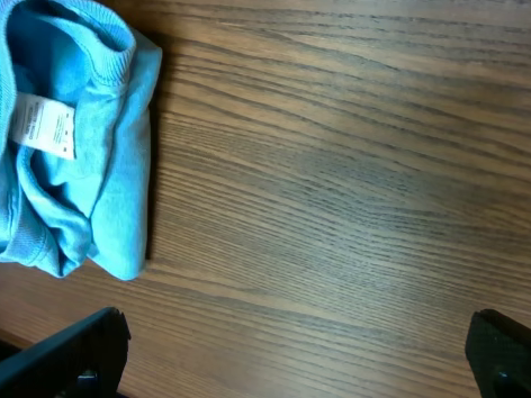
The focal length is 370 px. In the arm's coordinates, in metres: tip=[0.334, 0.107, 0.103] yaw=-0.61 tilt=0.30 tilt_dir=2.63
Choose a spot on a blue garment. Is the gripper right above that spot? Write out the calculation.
Blue garment: pixel (44, 44)
Going straight down, the gripper lands at: (362, 171)
Offset right in the image ~ -0.153 m
Offset up in the image ~ 0.060 m
Image right, in the arm's axes = (cos(yaw), sin(yaw)) = (cos(-0.61), sin(-0.61)) = (0.820, -0.573)
Image up, in the arm's axes = (-sin(yaw), cos(yaw)) = (0.573, 0.820)
Move = offset right * image right + offset up * image up = -0.153 * (0.820, -0.573) + 0.060 * (0.573, 0.820) = (-0.091, 0.137) m
Target = tip + move = (0.334, 0.107) + (-0.091, 0.137) = (0.243, 0.244) m
Distance to move = sqrt((-0.091)**2 + 0.137**2) = 0.164 m
Lined up (within 0.02 m)? 0.164 >= 0.02, so no
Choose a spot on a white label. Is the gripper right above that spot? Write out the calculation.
White label: pixel (42, 121)
Going straight down, the gripper lands at: (362, 171)
Offset right in the image ~ -0.157 m
Offset up in the image ~ 0.024 m
Image right, in the arm's axes = (cos(yaw), sin(yaw)) = (cos(-0.61), sin(-0.61)) = (0.820, -0.573)
Image up, in the arm's axes = (-sin(yaw), cos(yaw)) = (0.573, 0.820)
Move = offset right * image right + offset up * image up = -0.157 * (0.820, -0.573) + 0.024 * (0.573, 0.820) = (-0.115, 0.110) m
Target = tip + move = (0.334, 0.107) + (-0.115, 0.110) = (0.219, 0.217) m
Distance to move = sqrt((-0.115)**2 + 0.110**2) = 0.159 m
Lined up (within 0.02 m)? 0.159 >= 0.02, so no
